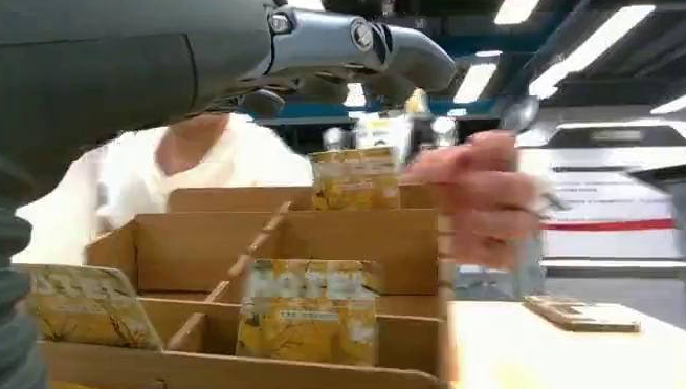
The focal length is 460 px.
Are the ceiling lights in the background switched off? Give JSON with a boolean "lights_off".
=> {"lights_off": false}
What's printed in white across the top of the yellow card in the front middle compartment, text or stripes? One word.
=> Text
how far away is the spot at pixel (304,223) from the camera in this shot
(in cm) Answer in JSON.
=> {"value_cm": 26.9}
What's the z-distance of the spot at pixel (201,284) from the camera in cm? Answer in JSON.
=> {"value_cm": 28.5}
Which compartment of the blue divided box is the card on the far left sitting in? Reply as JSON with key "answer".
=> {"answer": "The divided box is brown, not blue; the far-left card is in its front left compartment."}
Range to the box @ (305,233) in cm? Answer in JSON.
=> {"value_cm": 27.0}
